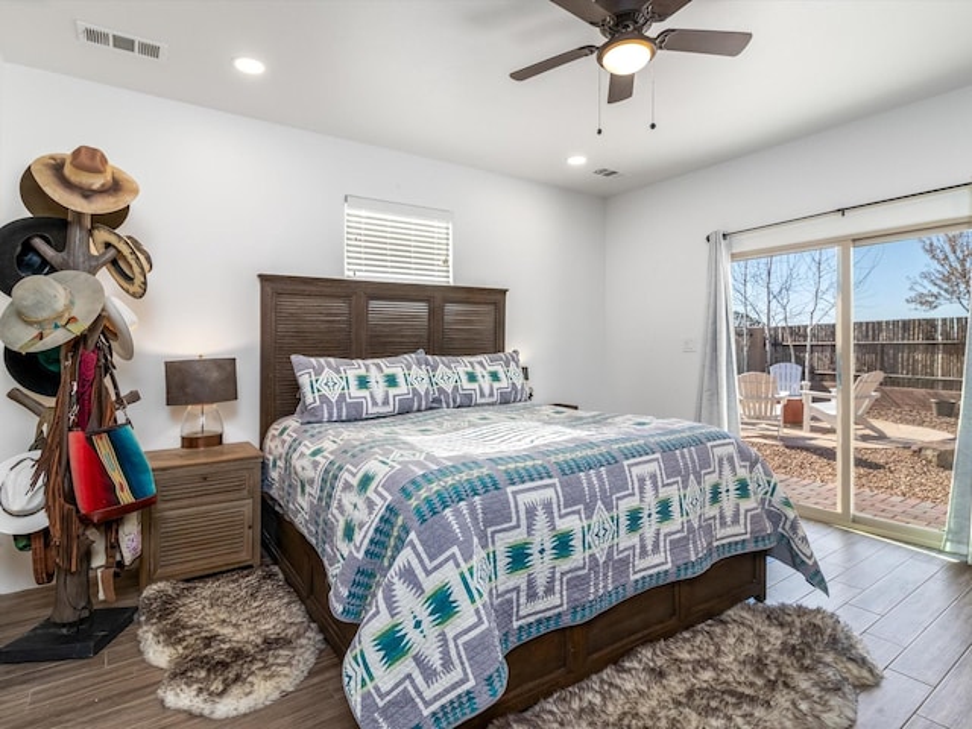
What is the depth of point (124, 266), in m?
2.381
